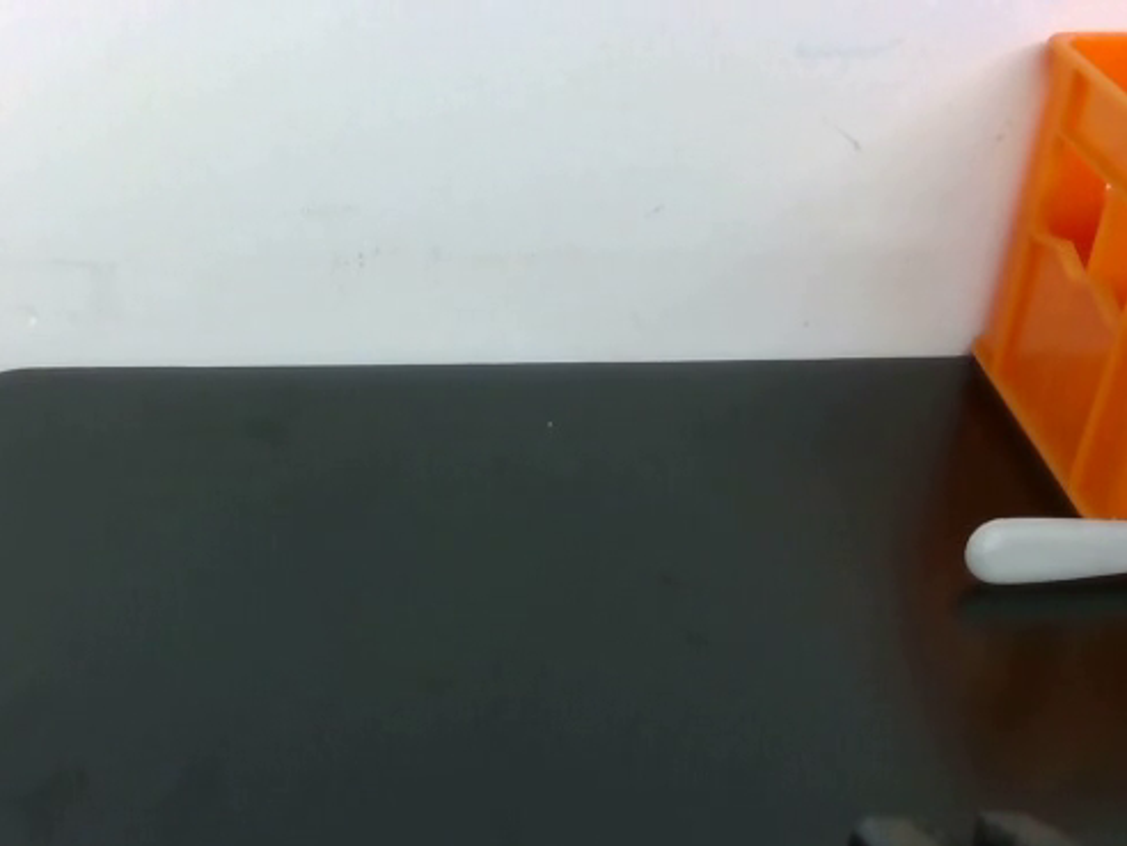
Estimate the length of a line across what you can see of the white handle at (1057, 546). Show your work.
True size: about 1.9 cm
Edge pixels: (1057, 519), (1057, 578)
Size in the image = 578 - 519 = 59 px
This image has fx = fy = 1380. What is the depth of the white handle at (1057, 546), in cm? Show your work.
Depth = focal length * true size / size in the image = 1380 * 1.9 / 59 = 44.4 cm
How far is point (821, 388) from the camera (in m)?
0.549
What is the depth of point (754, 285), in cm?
55.3
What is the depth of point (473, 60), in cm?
50.0
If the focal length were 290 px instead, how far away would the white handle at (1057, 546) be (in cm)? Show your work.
Depth = focal length * true size / size in the image = 290 * 1.9 / 59 = 9.3 cm
